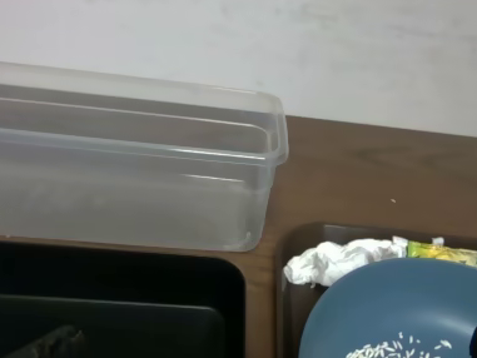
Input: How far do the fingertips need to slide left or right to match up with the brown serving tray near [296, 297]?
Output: It's 14 mm right.
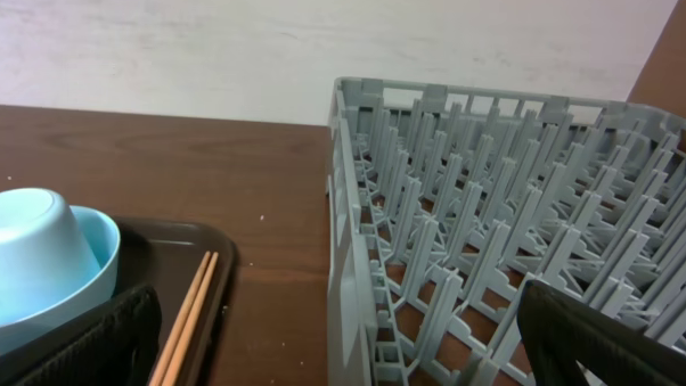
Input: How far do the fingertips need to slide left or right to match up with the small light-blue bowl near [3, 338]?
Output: It's 186 mm left.
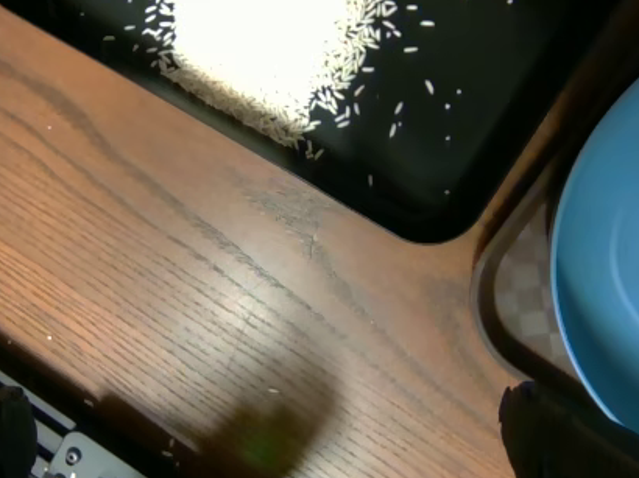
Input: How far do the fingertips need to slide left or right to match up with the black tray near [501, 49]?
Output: It's 114 mm right.
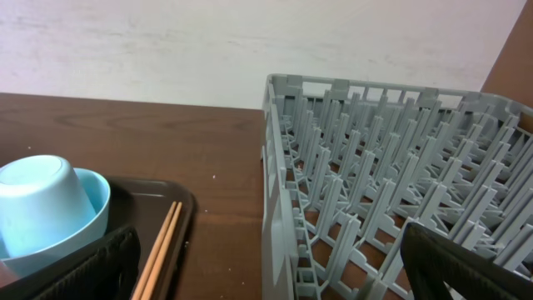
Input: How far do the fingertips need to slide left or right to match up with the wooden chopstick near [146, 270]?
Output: It's 109 mm left.
